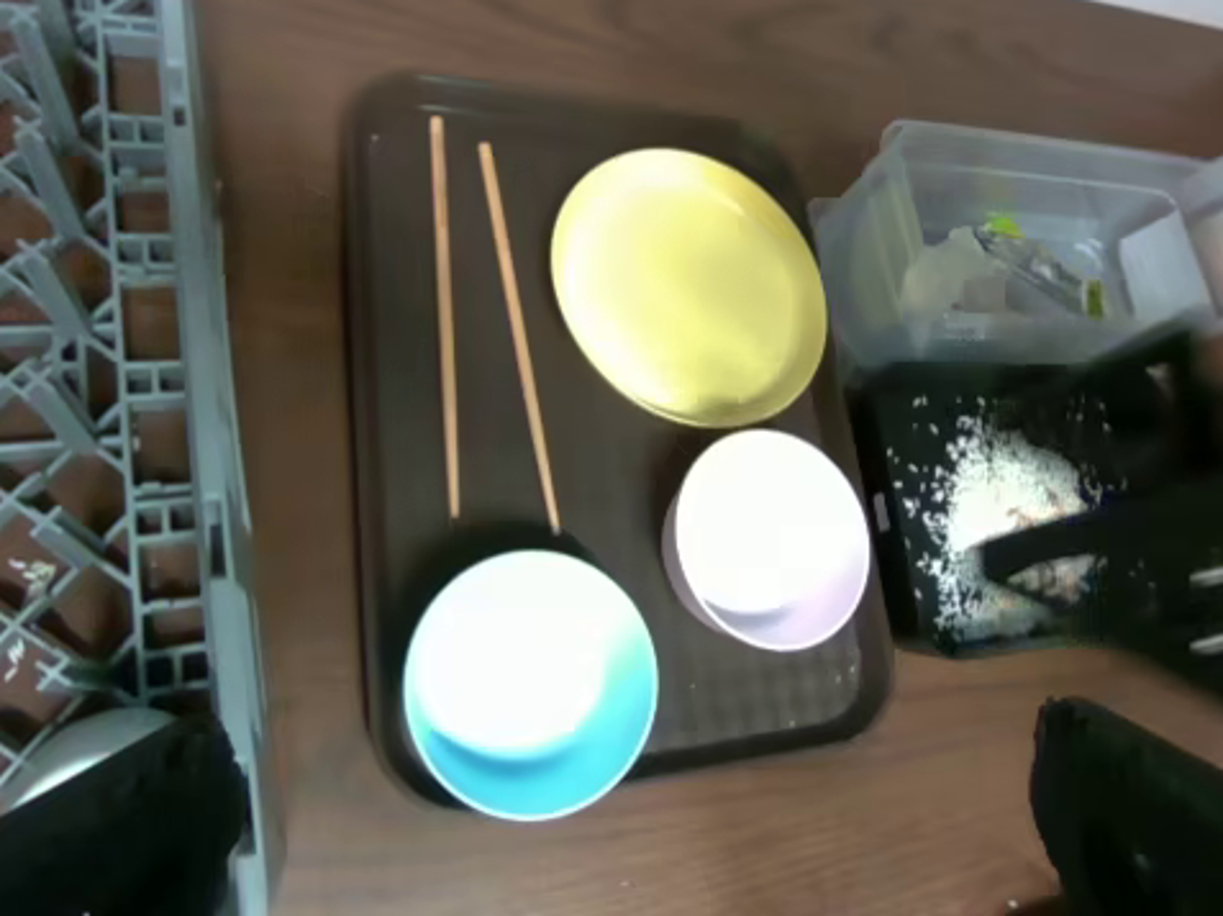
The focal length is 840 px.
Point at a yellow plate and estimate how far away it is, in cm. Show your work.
Pixel: (685, 278)
Edges: (580, 180), (796, 396)
Span in the image = sqrt((796 - 580)**2 + (396 - 180)**2) = 305 px
True span ~ 18.6 cm
Distance from the camera = focal length * true span / span in the image = 840 * 18.6 / 305 = 51.2 cm
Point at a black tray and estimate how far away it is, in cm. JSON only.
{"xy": [755, 701], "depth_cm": 47.0}
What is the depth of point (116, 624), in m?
0.365
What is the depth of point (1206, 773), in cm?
7.3
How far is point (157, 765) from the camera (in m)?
0.088
